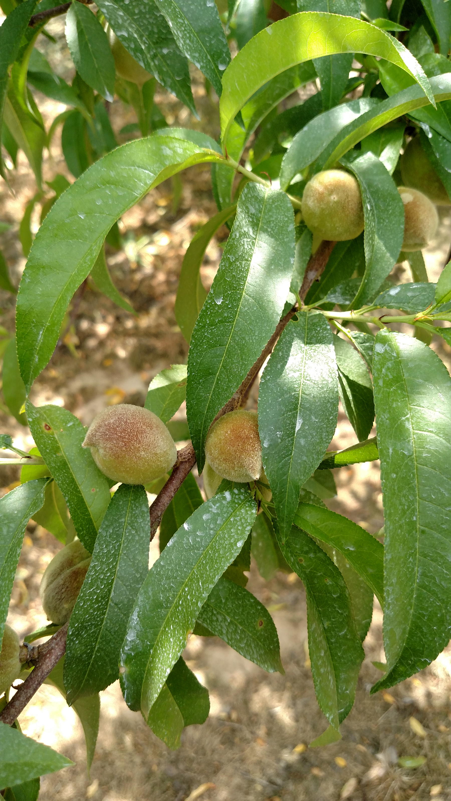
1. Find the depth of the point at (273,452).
About 11.6 inches.
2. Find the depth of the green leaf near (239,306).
About 11.8 inches.
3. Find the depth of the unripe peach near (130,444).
About 12.5 inches.
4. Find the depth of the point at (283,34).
About 11.9 inches.
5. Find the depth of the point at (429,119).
About 13.8 inches.
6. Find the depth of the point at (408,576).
About 10.5 inches.
